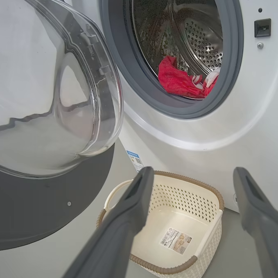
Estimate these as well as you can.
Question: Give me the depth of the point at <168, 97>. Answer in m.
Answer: The camera is 0.509 meters from the point at <168, 97>.

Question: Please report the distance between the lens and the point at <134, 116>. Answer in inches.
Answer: It's roughly 22.9 inches from the lens.

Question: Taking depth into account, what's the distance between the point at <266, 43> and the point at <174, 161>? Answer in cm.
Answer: It comes to 37.7 centimeters.

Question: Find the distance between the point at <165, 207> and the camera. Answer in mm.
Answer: 623 millimeters or so.

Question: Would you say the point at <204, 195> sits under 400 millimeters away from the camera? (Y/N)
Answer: N.

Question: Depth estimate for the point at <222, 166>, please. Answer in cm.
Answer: That's 42.8 centimeters.

